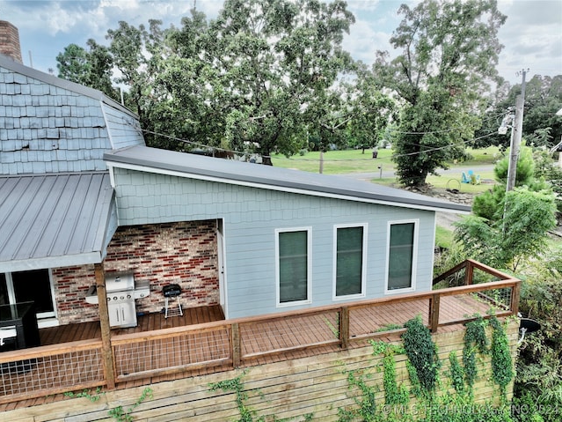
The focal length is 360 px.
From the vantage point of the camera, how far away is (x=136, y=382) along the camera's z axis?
5024mm

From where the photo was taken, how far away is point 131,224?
582cm

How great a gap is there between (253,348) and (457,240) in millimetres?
7554

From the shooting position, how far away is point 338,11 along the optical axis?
20.6 metres

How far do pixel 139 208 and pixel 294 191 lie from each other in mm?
2609

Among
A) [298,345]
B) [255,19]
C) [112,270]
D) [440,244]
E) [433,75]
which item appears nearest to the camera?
[298,345]

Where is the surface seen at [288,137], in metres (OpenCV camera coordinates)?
(0.45, -4.14, 20.63)

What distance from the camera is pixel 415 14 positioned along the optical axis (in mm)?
24779

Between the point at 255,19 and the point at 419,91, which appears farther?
the point at 419,91

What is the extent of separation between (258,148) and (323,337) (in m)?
14.7

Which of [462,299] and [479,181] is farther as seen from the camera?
[479,181]

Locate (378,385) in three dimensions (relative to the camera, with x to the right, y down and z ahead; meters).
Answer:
(1.64, 2.93, 6.12)

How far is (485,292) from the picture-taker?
8.07 metres

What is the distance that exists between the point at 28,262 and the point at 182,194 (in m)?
2.46

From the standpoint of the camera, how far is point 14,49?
8024 mm

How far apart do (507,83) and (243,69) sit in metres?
47.6

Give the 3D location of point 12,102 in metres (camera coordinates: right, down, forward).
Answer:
(-4.73, -1.91, 6.41)

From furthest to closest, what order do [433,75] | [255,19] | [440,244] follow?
[433,75] → [255,19] → [440,244]

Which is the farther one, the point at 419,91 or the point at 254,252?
the point at 419,91

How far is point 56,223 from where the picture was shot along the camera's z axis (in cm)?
469

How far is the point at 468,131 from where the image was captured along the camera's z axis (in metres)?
25.0

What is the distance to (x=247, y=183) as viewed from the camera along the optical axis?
20.2ft

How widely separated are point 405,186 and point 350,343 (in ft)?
76.4
